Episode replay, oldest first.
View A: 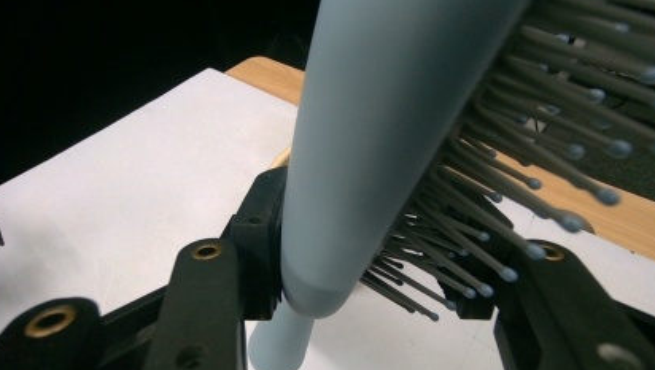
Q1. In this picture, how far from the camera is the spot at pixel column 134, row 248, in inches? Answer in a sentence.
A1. It's about 13.4 inches away.

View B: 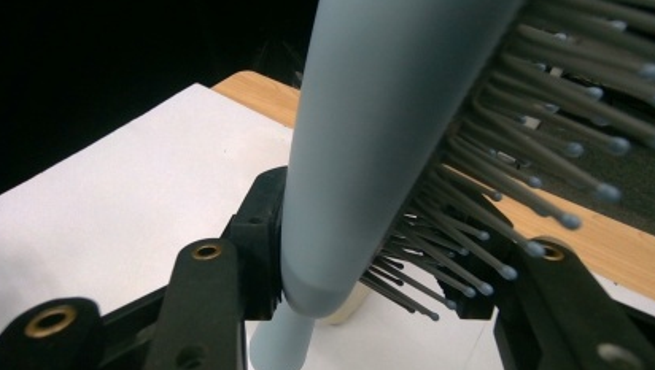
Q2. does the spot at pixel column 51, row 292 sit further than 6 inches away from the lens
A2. yes

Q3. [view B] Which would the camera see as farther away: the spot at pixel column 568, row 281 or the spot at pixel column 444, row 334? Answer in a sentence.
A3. The spot at pixel column 444, row 334 is further.

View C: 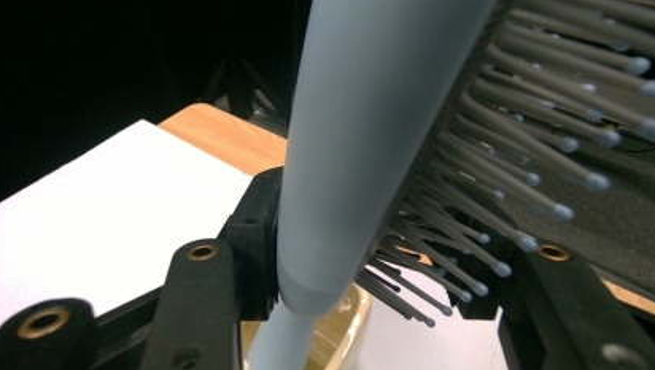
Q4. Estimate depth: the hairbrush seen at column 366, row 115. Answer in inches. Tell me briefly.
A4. Roughly 2.0 inches.

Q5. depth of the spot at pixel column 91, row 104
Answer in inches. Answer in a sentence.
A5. The spot at pixel column 91, row 104 sits about 39.9 inches away.

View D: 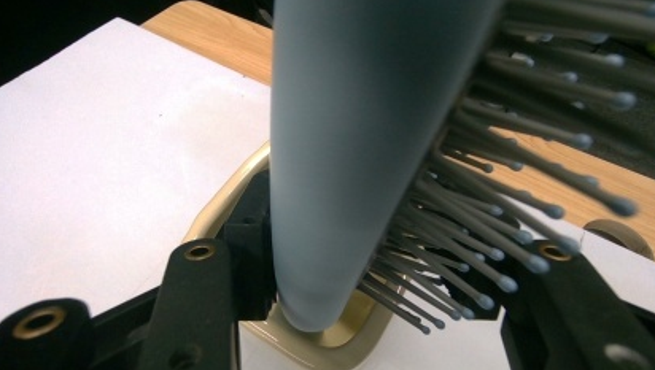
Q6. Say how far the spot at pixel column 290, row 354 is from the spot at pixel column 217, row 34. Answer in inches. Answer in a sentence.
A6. I'd say 14.7 inches.

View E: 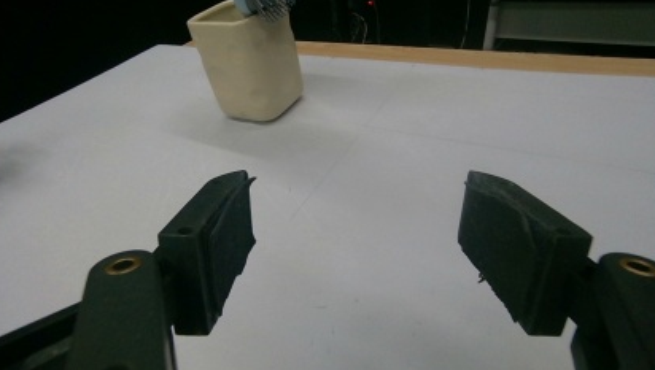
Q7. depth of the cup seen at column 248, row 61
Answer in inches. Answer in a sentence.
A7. It's 12.8 inches away.

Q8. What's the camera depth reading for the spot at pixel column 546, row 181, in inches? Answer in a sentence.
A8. It's roughly 9.9 inches from the lens.

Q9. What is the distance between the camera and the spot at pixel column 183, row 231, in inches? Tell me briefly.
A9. Estimated at 2.8 inches.

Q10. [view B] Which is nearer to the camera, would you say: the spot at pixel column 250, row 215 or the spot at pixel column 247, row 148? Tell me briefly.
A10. The spot at pixel column 250, row 215, it seems.

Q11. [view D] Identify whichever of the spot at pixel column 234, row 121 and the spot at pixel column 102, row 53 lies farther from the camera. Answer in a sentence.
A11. The spot at pixel column 102, row 53 is more distant.

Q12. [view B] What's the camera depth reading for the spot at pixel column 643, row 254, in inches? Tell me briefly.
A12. About 13.5 inches.

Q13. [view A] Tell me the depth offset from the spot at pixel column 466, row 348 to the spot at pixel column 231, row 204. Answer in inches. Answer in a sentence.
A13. It's 4.4 inches deeper.

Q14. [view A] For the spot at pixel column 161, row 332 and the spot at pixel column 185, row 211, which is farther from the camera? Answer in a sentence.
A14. The spot at pixel column 185, row 211 is further.

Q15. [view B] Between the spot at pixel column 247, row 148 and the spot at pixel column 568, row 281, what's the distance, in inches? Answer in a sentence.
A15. I get 16.6 inches.

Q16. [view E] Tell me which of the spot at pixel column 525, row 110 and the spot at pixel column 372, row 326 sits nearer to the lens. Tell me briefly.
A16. Going with the spot at pixel column 372, row 326.

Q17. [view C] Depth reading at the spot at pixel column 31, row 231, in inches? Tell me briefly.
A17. Roughly 14.3 inches from the viewpoint.

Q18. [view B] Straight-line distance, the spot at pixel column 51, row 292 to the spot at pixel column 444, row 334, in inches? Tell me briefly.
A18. Estimated: 14.1 inches.

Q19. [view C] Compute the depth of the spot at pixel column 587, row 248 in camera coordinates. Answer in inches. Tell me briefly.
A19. Approximately 47.1 inches.

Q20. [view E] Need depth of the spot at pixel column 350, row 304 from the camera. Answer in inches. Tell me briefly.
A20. Close to 8.0 inches.

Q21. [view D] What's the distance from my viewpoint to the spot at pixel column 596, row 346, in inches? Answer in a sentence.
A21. I'd say 2.0 inches.

